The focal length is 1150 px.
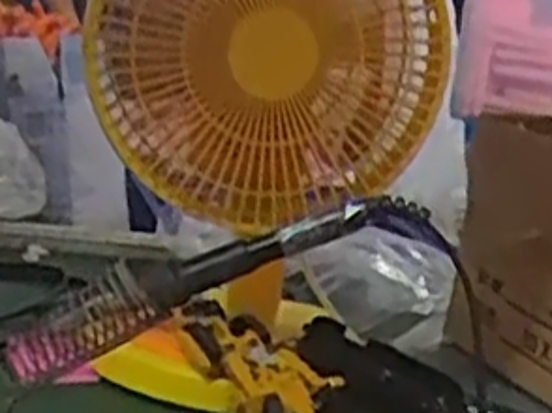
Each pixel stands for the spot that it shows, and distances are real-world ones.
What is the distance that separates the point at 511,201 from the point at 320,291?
17.2cm

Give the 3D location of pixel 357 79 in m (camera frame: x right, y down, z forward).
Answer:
(0.052, -0.081, 0.738)

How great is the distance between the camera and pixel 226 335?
716 millimetres

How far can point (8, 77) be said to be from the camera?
1.887 metres

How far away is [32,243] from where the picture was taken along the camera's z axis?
995 millimetres

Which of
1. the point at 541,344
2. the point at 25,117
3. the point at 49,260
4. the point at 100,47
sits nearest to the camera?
the point at 100,47

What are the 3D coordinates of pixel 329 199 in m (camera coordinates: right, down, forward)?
(0.034, -0.004, 0.725)

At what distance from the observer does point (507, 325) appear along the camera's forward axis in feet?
2.765

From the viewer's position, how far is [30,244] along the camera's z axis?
0.989 meters

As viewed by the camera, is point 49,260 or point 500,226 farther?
point 49,260

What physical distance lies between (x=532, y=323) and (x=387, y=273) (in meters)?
0.153

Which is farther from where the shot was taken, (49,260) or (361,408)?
(49,260)

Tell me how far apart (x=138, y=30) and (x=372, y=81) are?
0.560 feet

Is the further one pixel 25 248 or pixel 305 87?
pixel 25 248

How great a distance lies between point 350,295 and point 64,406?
0.988 ft

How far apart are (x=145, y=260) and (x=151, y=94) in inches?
13.70

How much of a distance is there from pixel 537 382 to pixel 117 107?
0.360 metres

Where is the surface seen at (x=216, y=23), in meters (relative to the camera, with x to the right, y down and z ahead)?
(-0.035, -0.110, 0.694)

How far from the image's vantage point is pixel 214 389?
0.710m

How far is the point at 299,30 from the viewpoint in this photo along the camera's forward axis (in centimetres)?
70.8

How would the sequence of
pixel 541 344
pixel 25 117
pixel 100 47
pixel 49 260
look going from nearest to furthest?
1. pixel 100 47
2. pixel 541 344
3. pixel 49 260
4. pixel 25 117

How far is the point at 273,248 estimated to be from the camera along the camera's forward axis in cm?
55.4

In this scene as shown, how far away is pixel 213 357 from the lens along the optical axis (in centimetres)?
70.6
